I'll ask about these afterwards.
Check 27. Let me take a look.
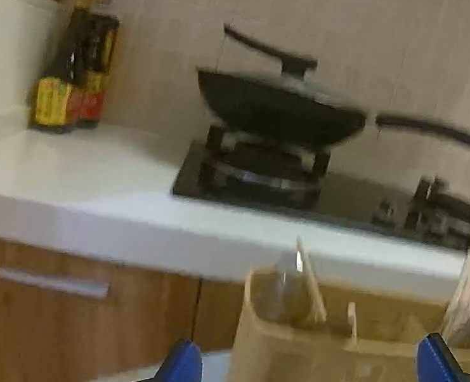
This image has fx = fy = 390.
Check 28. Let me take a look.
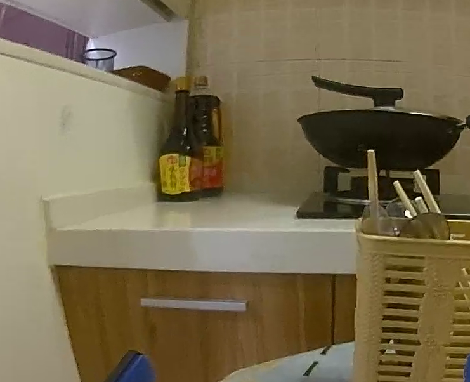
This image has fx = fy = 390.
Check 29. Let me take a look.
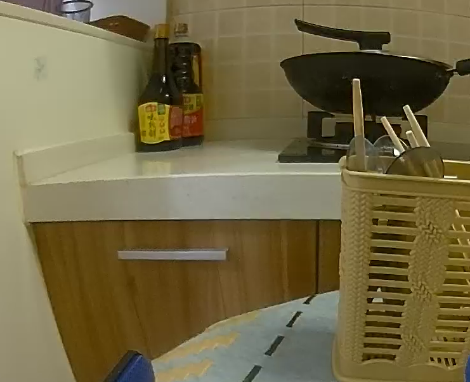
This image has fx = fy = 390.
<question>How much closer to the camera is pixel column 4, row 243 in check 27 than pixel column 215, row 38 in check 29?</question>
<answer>60.1 cm</answer>
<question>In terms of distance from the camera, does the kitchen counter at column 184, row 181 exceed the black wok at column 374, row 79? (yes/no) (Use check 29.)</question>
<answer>no</answer>
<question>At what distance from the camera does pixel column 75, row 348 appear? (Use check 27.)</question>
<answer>44.0 cm</answer>
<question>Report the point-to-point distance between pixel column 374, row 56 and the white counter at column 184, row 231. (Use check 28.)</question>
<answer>77.0 cm</answer>
